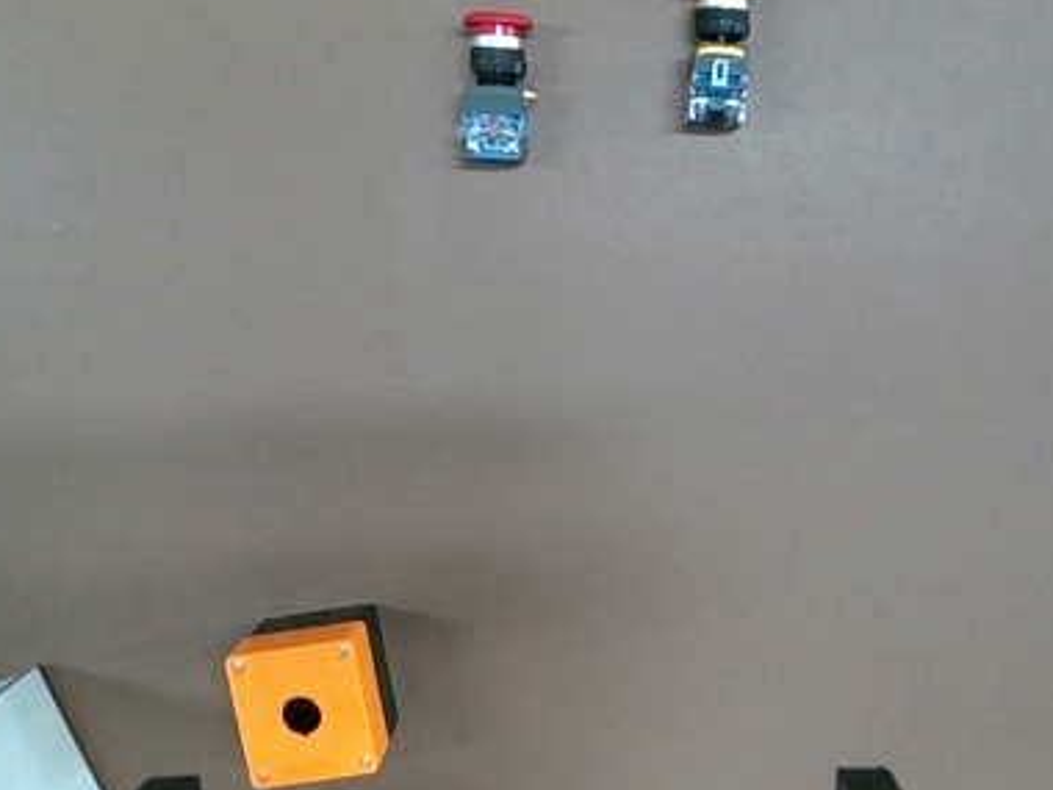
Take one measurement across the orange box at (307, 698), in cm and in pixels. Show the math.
Actual size ~ 8.3 cm
Edge pixels: (236, 712), (389, 684)
Size in pixels = sqrt((389 - 236)**2 + (712 - 684)**2) = 156 px
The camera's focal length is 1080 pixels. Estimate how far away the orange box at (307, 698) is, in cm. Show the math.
Distance = focal length * actual size / size in pixels = 1080 * 8.3 / 156 = 57.5 cm
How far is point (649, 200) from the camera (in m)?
0.604
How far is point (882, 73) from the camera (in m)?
0.592
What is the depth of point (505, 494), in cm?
62.9
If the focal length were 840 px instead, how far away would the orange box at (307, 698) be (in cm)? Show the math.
Distance = focal length * actual size / size in pixels = 840 * 8.3 / 156 = 44.7 cm
